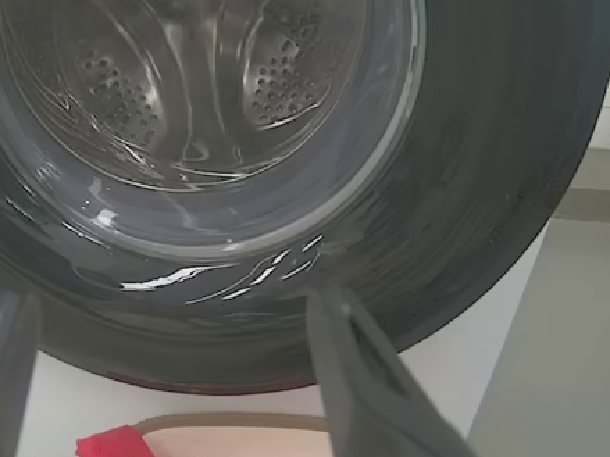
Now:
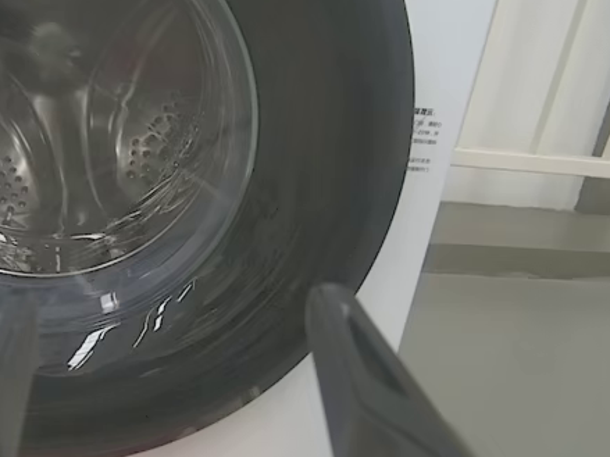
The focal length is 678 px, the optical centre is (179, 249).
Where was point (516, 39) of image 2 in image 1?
out of view
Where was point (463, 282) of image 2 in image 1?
[595, 230]
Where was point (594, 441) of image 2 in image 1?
out of view
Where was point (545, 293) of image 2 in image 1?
out of view
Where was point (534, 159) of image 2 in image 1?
out of view
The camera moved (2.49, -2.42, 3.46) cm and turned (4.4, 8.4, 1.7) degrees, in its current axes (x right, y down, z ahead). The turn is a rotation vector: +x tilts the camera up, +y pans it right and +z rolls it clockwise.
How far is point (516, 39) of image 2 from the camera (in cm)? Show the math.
Same point in image 1: out of view, so can't triangulate
Depth ≈ 153.2 cm
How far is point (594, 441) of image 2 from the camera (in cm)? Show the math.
Same point in image 1: out of view, so can't triangulate
Depth ≈ 98.5 cm
